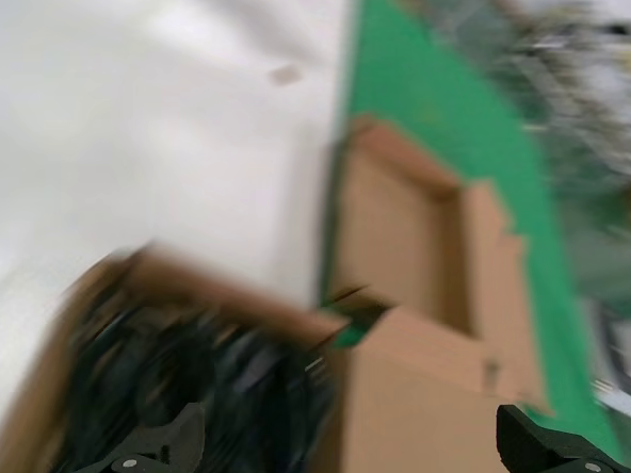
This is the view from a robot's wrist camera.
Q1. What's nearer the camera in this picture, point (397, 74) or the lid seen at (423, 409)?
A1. the lid seen at (423, 409)

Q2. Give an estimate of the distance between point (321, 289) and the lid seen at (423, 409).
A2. 5.8 inches

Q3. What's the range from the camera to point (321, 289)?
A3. 16.7 inches

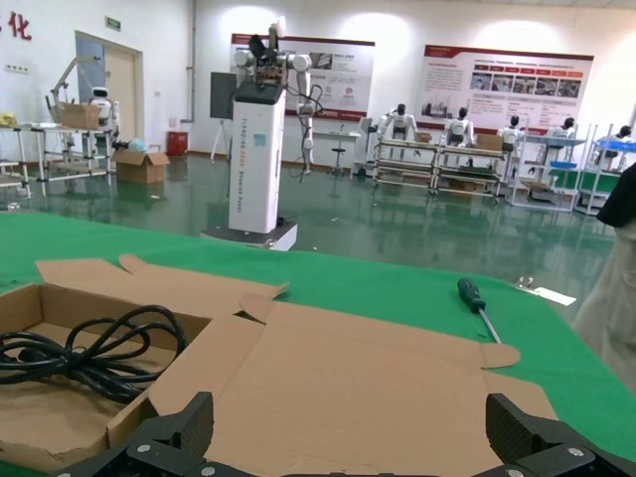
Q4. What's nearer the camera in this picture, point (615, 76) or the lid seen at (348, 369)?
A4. the lid seen at (348, 369)

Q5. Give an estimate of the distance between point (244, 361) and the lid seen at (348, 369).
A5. 3.9 inches

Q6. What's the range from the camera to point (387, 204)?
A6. 200.8 inches

